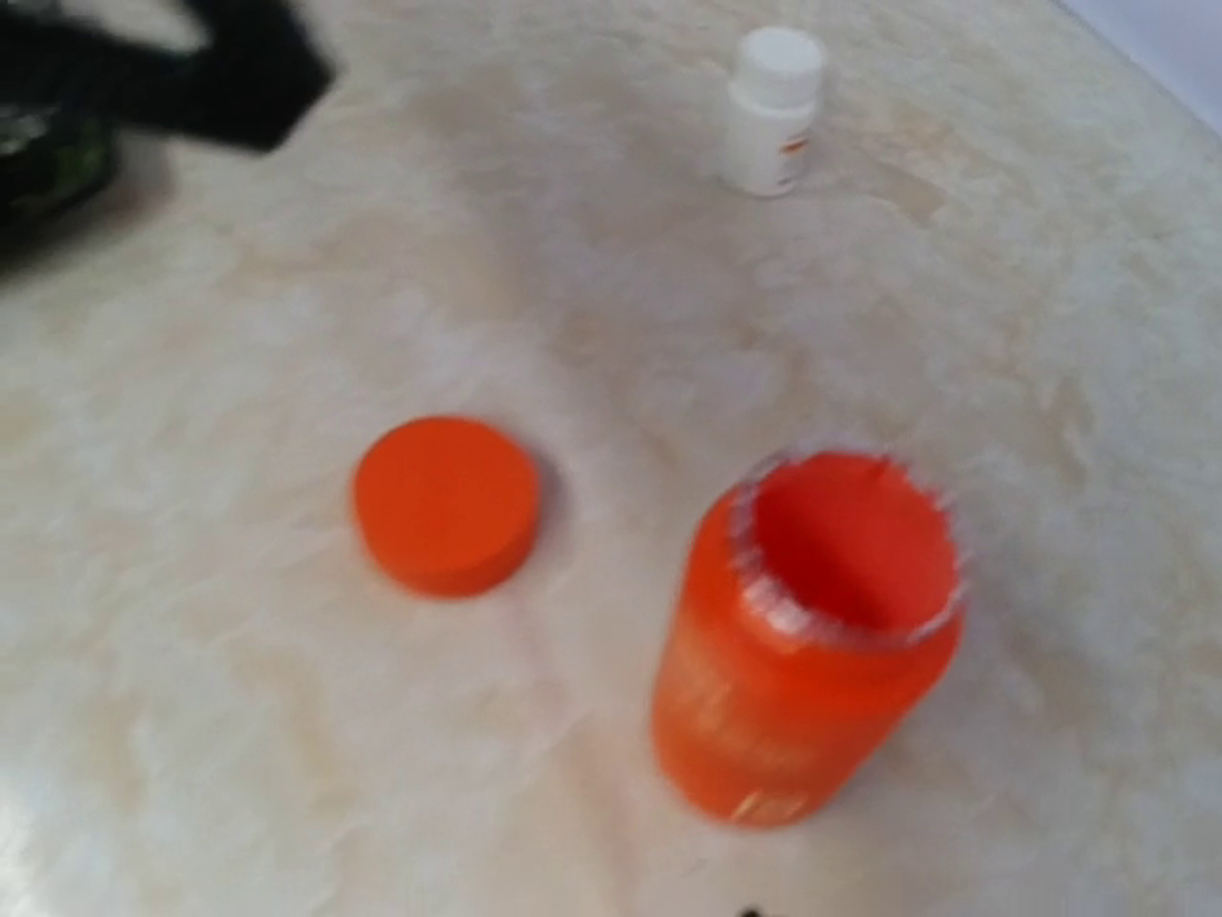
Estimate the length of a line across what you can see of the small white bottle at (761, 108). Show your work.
Real span: about 3.3 cm
Edges: (726, 98), (812, 123)
Span in pixels = sqrt((812 - 726)^2 + (123 - 98)^2) = 90 px
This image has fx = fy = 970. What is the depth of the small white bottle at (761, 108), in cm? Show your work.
Depth = focal length * real span / span in pixels = 970 * 3.3 / 90 = 35.6 cm
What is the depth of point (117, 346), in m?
0.310
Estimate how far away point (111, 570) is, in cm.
26.3
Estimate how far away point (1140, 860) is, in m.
0.229
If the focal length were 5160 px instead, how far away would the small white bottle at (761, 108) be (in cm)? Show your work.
Depth = focal length * real span / span in pixels = 5160 * 3.3 / 90 = 189.2 cm
